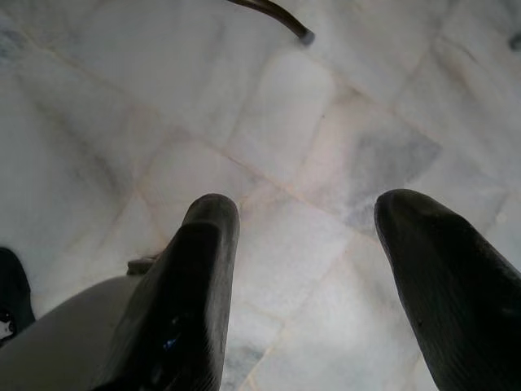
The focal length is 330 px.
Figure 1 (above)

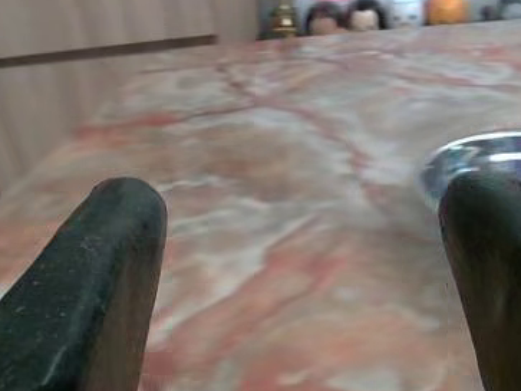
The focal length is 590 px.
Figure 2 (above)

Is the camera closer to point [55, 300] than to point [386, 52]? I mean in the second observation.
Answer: Yep
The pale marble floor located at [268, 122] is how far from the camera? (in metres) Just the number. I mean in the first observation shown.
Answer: 0.640
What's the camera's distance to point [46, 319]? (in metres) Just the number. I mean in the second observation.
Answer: 0.064
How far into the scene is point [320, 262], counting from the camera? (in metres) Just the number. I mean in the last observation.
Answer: 0.358
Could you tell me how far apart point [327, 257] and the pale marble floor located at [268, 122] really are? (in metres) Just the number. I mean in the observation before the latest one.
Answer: 0.292
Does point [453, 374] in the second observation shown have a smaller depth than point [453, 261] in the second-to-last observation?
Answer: Nope
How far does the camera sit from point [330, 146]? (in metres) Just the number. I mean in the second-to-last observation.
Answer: 0.656
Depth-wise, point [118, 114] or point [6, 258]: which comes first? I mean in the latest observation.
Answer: point [6, 258]
